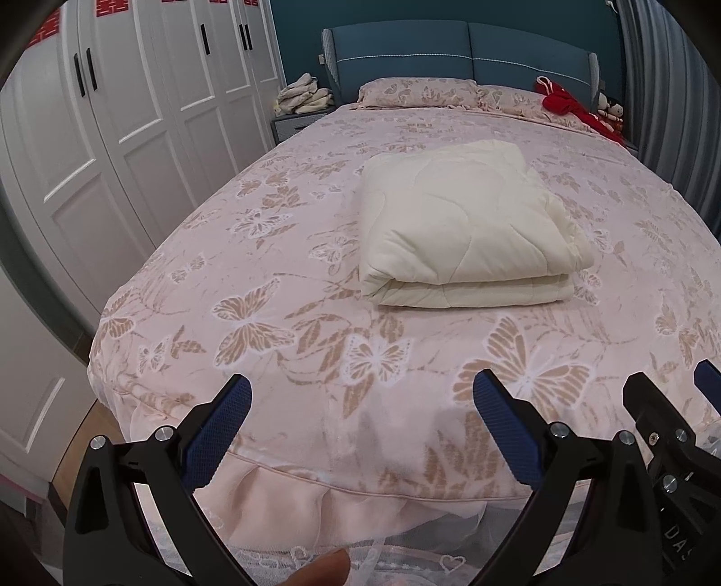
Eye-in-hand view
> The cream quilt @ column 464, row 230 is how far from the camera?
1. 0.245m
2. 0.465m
1
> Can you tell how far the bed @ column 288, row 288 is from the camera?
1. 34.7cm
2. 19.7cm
1
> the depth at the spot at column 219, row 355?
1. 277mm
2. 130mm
1
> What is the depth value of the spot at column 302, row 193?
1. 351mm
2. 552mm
2
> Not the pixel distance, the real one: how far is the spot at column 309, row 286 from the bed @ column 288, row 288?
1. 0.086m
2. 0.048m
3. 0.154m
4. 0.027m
4
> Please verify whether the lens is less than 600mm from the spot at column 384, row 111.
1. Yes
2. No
2
